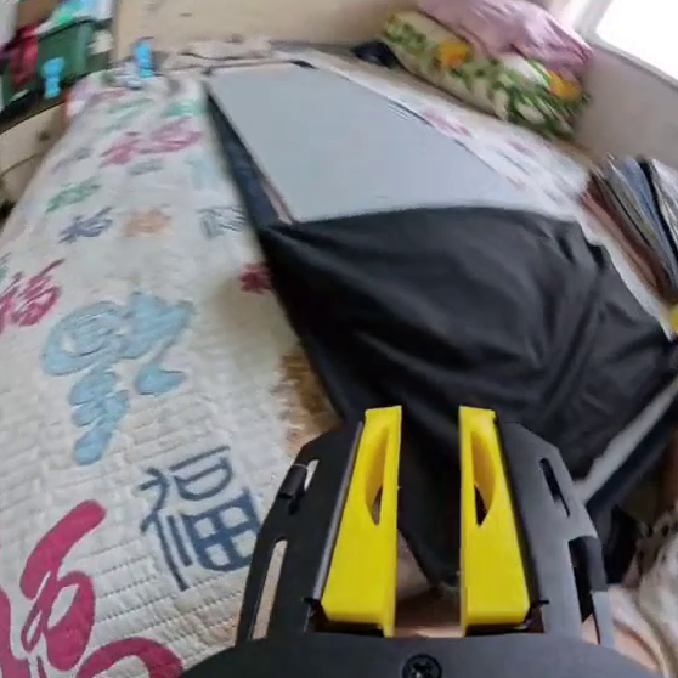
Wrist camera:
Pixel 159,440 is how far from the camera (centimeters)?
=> Around 35 centimeters
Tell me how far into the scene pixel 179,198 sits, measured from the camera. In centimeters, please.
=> Around 66 centimeters
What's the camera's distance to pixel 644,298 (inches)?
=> Around 28 inches
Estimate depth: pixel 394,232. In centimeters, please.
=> Around 55 centimeters
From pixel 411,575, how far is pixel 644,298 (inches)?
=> Around 38 inches
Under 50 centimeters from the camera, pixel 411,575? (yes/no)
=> Yes
